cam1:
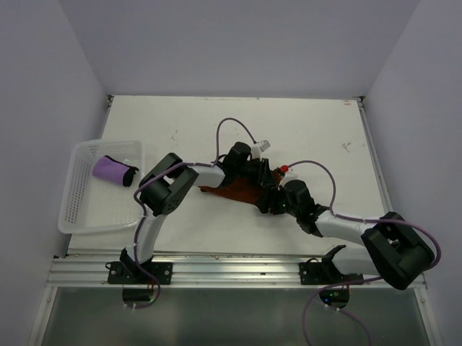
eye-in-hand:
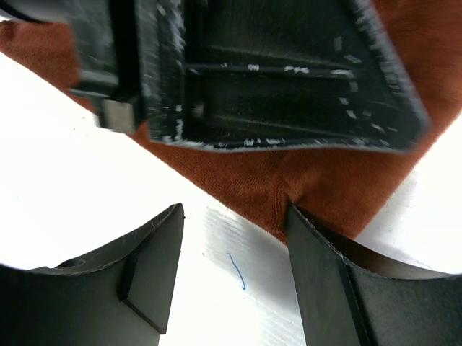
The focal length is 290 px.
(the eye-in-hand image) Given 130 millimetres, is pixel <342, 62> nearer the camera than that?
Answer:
yes
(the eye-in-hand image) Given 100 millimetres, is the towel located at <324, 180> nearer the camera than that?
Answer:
no
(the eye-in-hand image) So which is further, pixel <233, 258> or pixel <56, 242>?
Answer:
pixel <56, 242>
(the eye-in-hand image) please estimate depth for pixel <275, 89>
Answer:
84 millimetres
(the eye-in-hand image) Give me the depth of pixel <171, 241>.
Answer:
122 millimetres
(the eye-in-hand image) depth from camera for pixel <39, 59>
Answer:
212 millimetres
